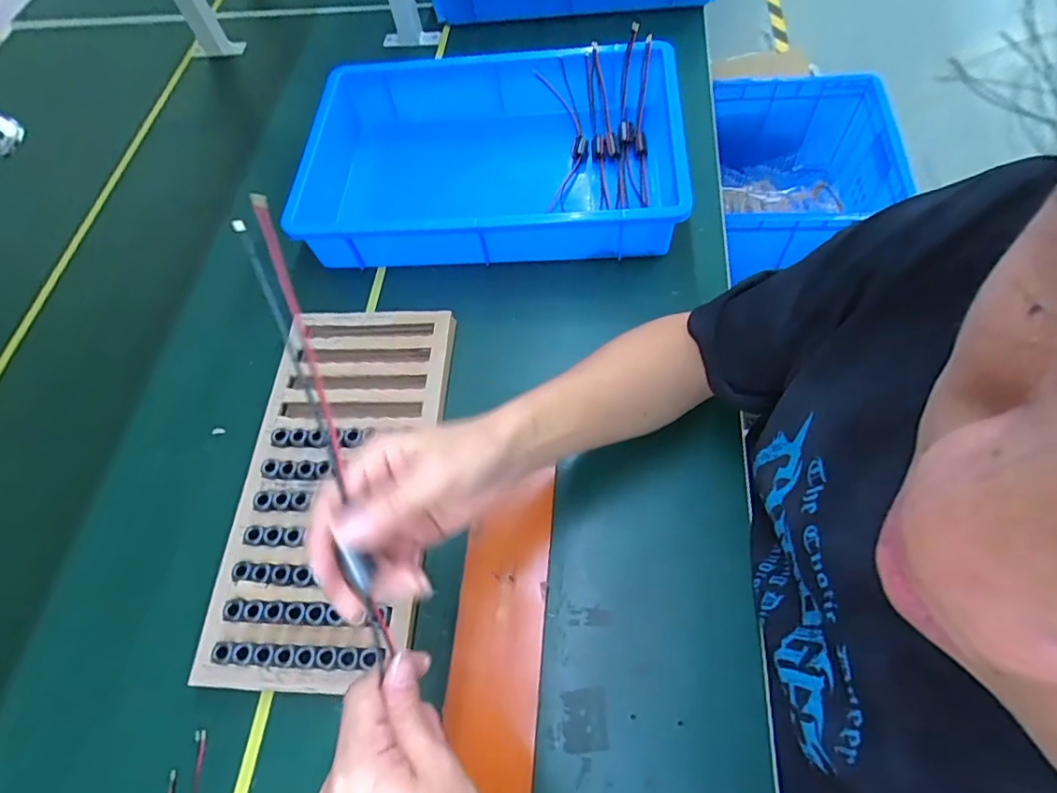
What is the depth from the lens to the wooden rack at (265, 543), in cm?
52.6
